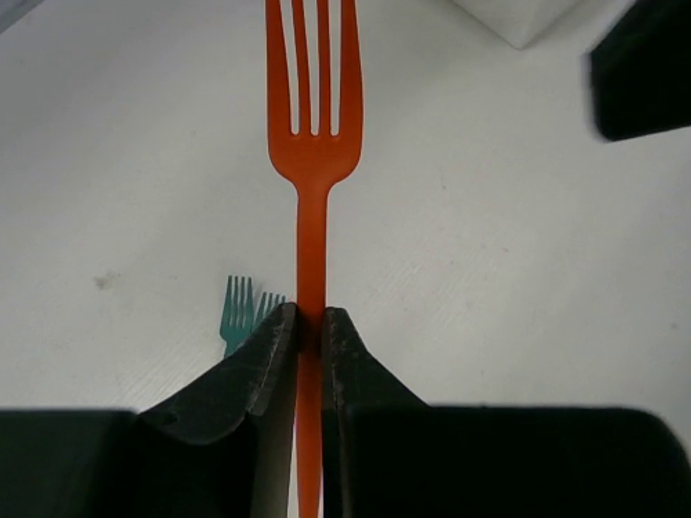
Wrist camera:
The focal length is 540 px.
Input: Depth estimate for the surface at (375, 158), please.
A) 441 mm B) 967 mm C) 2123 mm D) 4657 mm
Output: A)
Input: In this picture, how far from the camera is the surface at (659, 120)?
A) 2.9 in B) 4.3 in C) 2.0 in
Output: A)
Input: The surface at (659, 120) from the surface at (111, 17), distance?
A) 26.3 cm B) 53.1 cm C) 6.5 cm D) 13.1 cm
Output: B)
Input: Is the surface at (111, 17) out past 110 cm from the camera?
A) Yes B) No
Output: B)
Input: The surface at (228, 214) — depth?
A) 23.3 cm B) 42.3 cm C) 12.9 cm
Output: B)
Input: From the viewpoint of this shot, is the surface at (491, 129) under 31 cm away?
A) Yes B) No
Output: B)
